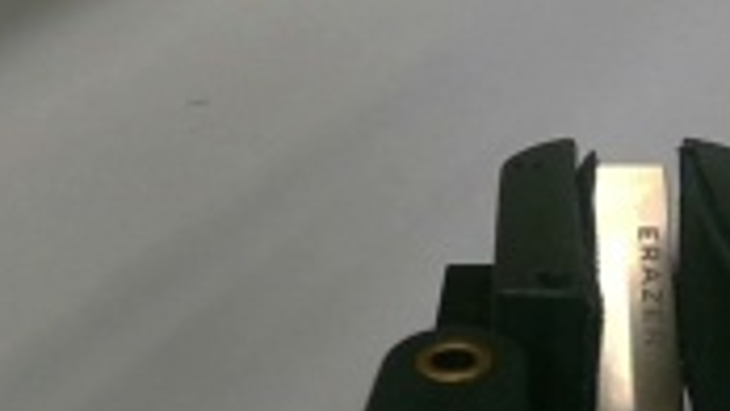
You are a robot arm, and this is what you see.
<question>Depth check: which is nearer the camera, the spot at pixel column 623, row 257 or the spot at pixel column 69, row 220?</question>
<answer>the spot at pixel column 623, row 257</answer>
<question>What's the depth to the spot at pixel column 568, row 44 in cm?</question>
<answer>20.1 centimetres</answer>
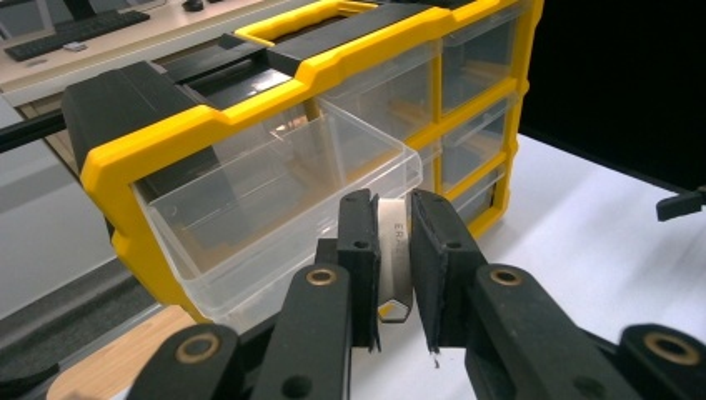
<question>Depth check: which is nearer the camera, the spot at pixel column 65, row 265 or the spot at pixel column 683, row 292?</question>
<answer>the spot at pixel column 683, row 292</answer>
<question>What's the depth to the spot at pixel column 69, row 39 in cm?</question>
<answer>115.3 centimetres</answer>
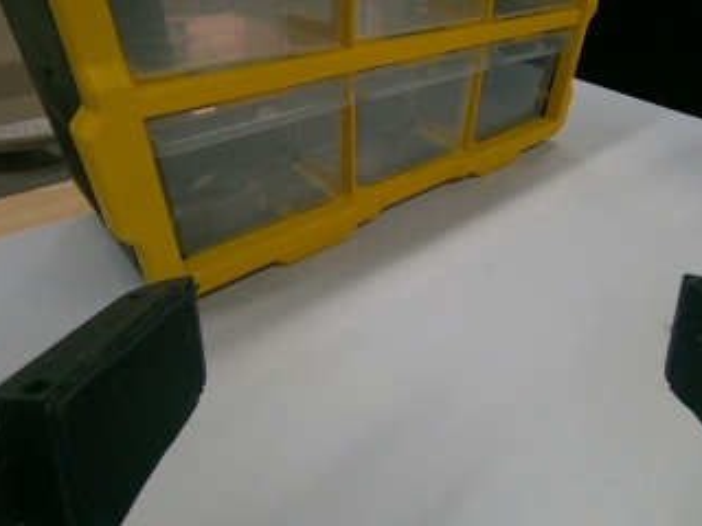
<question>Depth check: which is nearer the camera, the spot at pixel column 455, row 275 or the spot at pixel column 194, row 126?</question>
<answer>the spot at pixel column 194, row 126</answer>
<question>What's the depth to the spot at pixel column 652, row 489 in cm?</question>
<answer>19.0 centimetres</answer>
